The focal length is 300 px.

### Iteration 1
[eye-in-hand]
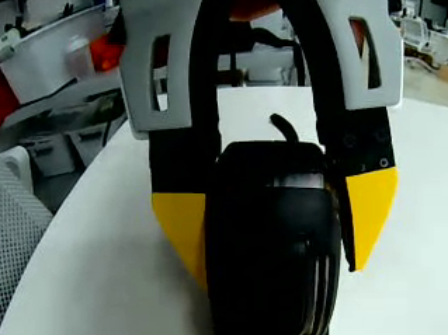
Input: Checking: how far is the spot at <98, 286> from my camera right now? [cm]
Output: Roughly 17.2 cm.
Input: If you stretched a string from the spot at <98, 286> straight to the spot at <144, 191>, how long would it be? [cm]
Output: Roughly 9.9 cm.

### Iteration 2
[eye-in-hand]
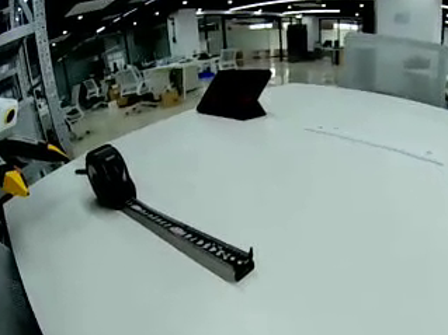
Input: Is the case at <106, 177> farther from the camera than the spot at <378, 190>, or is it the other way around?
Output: The case at <106, 177>.

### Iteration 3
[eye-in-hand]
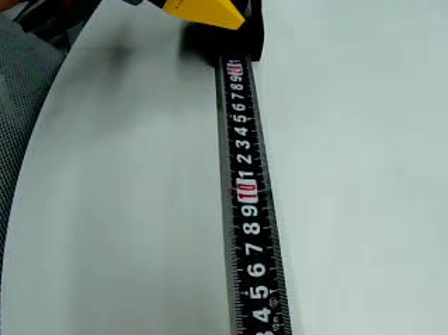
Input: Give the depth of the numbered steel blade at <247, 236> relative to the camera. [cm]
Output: Roughly 12.6 cm.
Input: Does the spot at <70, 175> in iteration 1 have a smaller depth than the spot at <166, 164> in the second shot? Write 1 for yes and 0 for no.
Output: 0
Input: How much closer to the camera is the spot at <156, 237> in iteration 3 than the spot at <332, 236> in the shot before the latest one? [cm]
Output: 12.2 cm.

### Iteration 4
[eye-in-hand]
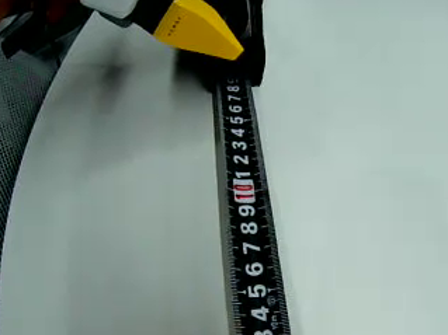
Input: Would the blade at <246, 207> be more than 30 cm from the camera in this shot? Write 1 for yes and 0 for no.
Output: 0
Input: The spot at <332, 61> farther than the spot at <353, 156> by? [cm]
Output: Roughly 4.8 cm.
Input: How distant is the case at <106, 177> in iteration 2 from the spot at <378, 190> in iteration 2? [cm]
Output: Roughly 36.7 cm.
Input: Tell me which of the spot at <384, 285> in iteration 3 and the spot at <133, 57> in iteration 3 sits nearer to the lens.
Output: The spot at <384, 285> in iteration 3.
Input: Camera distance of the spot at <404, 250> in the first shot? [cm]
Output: Roughly 16.5 cm.
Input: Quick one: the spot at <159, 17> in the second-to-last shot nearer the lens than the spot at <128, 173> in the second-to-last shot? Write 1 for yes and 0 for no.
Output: 0
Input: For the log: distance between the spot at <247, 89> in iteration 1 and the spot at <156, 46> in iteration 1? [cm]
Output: Roughly 36.2 cm.
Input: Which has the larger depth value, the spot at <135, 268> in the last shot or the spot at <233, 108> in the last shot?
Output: The spot at <233, 108> in the last shot.
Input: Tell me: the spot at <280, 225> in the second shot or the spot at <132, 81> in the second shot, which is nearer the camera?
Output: The spot at <280, 225> in the second shot.
